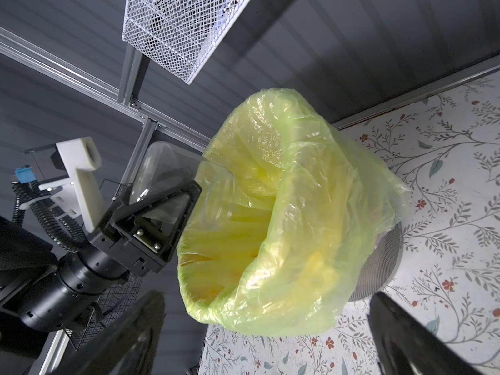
[request] How far does the yellow-green bag at <269, 268> lie from the point of view of this shot (centimeters)? Digits only.
[reply] 16.2
[request] aligned with the yellow-green bag at <269, 268> within 1.7 centimeters? Yes or no?
[reply] No
